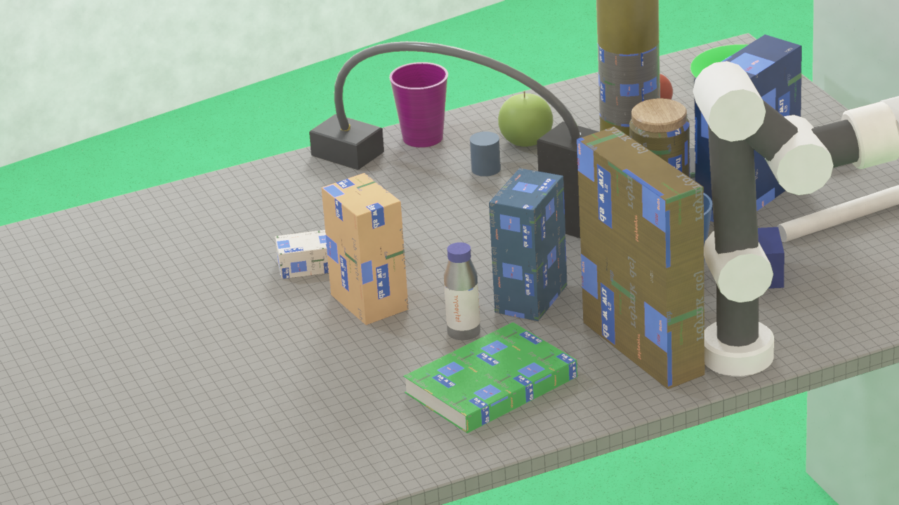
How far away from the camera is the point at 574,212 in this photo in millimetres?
3640

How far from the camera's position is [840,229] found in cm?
364.2

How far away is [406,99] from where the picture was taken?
3.859 meters

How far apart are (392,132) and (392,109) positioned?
197.6 centimetres

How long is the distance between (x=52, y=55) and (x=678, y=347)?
274.4cm

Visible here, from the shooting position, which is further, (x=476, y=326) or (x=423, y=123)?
(x=423, y=123)

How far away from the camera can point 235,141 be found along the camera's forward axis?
5835mm

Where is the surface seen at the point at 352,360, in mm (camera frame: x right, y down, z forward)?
(-123, 138, 3425)

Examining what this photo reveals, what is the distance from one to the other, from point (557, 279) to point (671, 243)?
319mm

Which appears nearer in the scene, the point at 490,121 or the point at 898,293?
the point at 898,293

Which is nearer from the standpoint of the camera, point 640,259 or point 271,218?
point 640,259

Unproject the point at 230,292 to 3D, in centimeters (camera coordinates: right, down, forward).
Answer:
(-29.2, 5.4, 358.5)

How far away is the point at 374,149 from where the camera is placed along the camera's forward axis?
3.875 metres

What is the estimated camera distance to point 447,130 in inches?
155.43

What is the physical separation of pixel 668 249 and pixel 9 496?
2.765 feet

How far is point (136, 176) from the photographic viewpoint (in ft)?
18.775

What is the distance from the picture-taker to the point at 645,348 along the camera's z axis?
3346 mm
